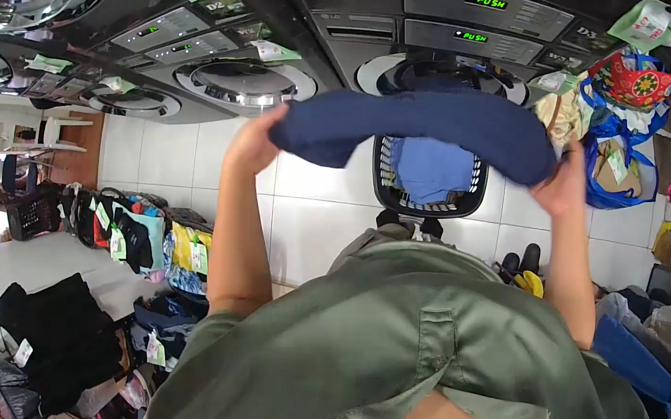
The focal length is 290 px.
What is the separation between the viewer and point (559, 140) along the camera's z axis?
85.1 cm

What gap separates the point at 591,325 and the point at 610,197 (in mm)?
1067

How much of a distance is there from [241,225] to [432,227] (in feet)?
3.227

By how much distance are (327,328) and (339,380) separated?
43 millimetres

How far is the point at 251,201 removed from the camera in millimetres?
396

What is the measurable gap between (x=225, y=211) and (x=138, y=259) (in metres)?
1.112

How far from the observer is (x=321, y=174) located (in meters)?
1.548

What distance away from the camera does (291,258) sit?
152.2cm

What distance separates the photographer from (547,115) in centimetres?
82.1

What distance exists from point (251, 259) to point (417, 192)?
846 millimetres

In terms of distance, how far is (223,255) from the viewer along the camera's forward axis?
1.182 ft

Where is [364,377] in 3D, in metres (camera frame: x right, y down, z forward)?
(0.018, 0.115, 0.176)

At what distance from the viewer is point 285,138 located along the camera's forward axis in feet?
1.286

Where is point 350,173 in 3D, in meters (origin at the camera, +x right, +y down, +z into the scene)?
(0.077, -0.190, 1.559)

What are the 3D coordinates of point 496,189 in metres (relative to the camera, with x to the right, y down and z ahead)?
(0.782, -0.109, 1.279)

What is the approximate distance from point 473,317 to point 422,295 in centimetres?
4.8

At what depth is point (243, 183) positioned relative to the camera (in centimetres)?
38.0

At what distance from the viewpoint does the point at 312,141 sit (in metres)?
0.391
